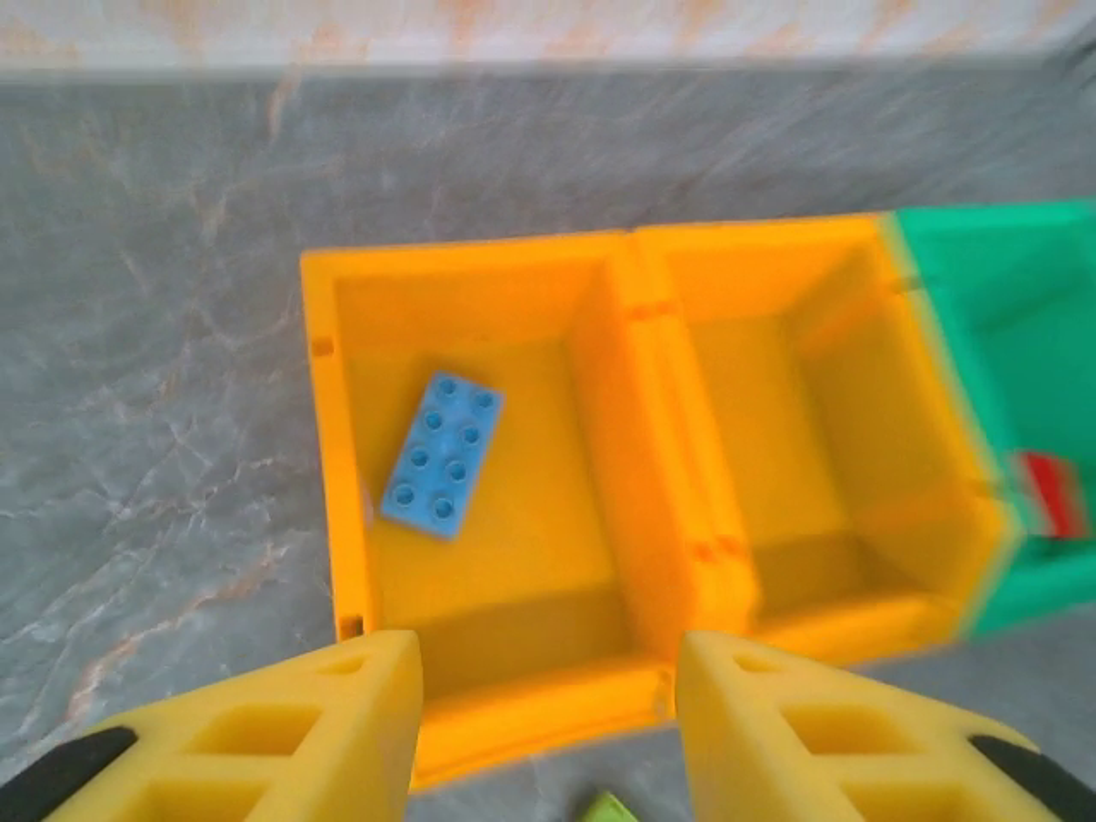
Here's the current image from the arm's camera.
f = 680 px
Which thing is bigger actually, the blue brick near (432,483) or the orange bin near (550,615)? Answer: The orange bin.
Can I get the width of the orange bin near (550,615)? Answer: 121 mm.
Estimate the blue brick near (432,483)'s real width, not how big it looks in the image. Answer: 32 mm.
